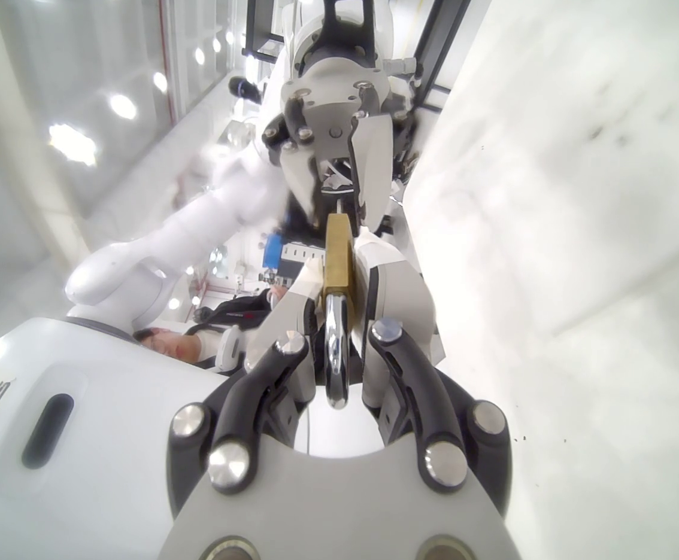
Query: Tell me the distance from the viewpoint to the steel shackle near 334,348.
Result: 3.6 inches
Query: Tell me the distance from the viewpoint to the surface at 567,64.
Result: 8.5 inches
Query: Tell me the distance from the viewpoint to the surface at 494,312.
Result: 10.8 inches
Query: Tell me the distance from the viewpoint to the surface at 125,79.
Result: 147.2 inches
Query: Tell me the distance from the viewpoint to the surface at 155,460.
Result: 11.6 inches
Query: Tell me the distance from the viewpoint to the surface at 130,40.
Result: 140.5 inches
